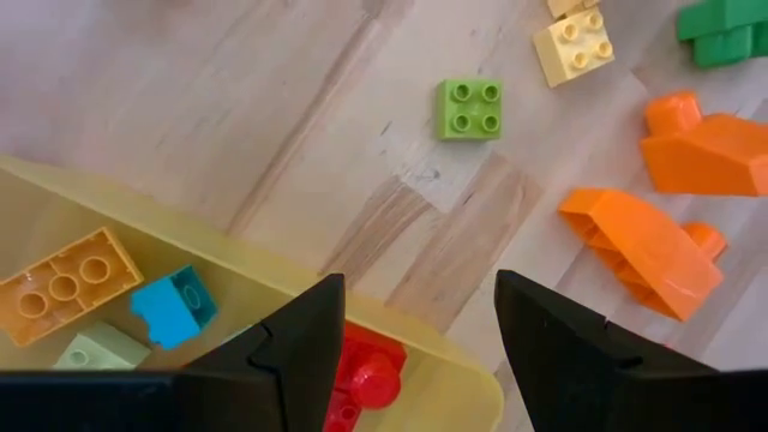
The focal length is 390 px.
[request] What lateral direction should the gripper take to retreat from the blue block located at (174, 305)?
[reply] right
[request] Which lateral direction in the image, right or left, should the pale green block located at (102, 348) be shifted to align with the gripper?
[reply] right
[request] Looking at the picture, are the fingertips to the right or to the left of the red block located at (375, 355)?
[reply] right
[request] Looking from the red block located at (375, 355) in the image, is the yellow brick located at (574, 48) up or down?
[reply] up
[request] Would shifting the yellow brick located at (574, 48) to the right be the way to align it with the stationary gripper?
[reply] nope
